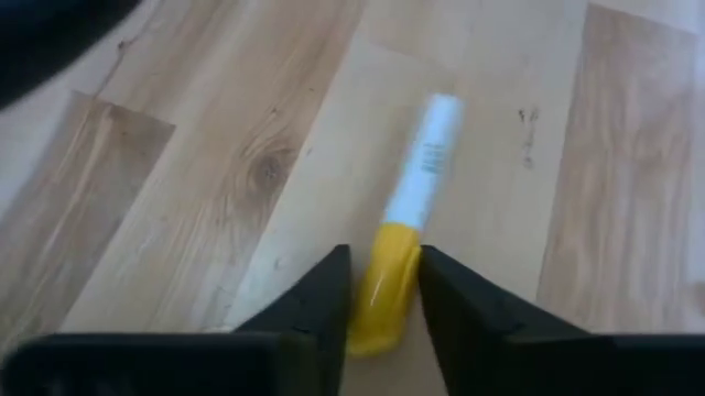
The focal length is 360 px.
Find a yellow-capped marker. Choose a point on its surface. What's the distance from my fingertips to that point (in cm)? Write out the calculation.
Where the fingertips would meet: pixel (388, 264), depth ≈ 11.0 cm
Yellow-capped marker: pixel (376, 331), depth ≈ 9.6 cm
Forward = object depth - fingertip depth = 9.6 - 11.0 = -1.4 cm
Right of the fingertips ≈ -0.4 cm
Down from the fingertips ≈ 1.6 cm
Straight-line distance = √(forward² + right² + down²) = √((-1.4)² + (-0.4)² + 1.6²) = 2.2 cm
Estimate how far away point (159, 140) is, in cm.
12.1
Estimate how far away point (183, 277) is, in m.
0.11
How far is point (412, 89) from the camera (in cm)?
13.2
